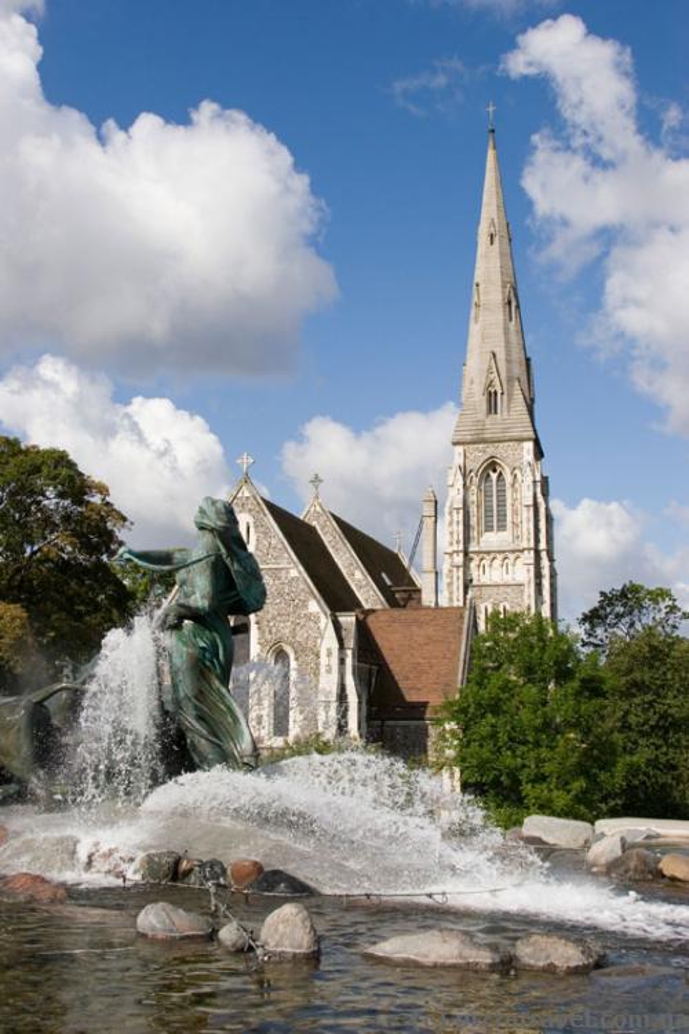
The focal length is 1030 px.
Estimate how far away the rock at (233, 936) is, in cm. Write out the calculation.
Edge pixels: (217, 936), (250, 936)
True span ≈ 26.9 cm
Span in the image = 250 − 217 = 33 px
Depth = focal length × true span ÷ span in the image = 1030 × 26.9 ÷ 33 = 839.6 cm
